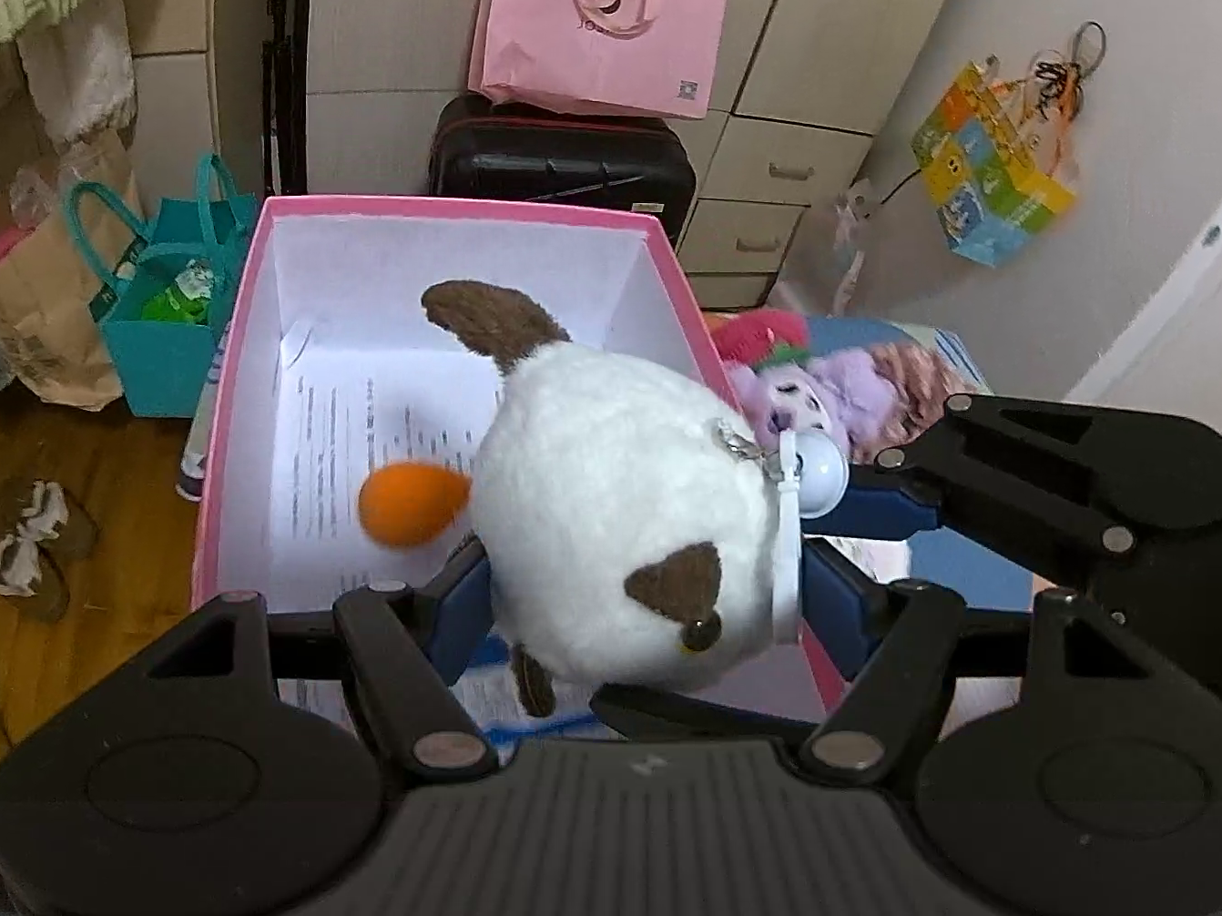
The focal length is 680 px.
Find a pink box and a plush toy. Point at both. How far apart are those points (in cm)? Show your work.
Pink box: at (223, 416), depth ≈ 20.6 cm
Plush toy: at (628, 525), depth ≈ 12.5 cm
Gap in the image plane ≈ 14.5 cm
Depth gap = 20.6 - 12.5 = 8.1 cm
Total distance = √(gap in the image plane² + depth gap²) = √(14.5² + 8.1²) = 16.6 cm
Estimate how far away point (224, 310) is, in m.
0.752
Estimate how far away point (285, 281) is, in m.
0.312
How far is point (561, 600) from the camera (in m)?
0.123
